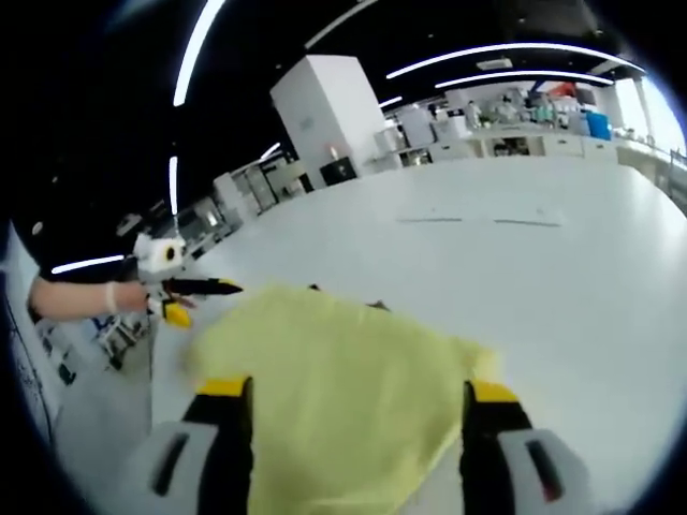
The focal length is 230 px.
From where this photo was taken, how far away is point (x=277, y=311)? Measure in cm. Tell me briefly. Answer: Roughly 30.5 centimeters from the viewpoint.
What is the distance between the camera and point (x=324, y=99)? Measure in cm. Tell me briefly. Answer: 212.2 centimeters.
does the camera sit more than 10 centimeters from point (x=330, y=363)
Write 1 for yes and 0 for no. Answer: 1
